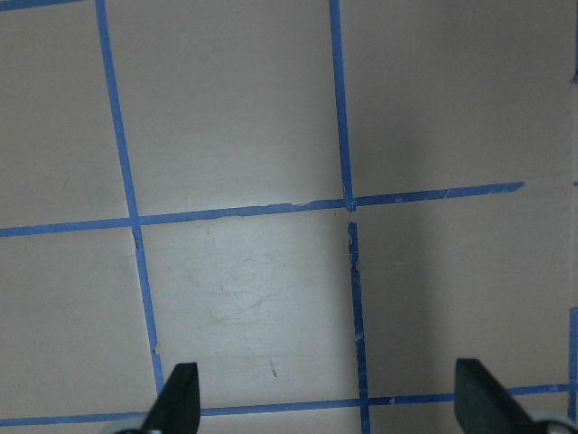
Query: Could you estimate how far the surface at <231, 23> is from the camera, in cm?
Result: 43.1 cm
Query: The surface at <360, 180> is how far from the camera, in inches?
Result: 17.9 in
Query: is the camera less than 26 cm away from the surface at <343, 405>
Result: No
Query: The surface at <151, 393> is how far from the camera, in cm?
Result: 50.6 cm
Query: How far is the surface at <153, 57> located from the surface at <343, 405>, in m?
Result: 0.447 m
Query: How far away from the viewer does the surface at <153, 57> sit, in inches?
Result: 17.3 in
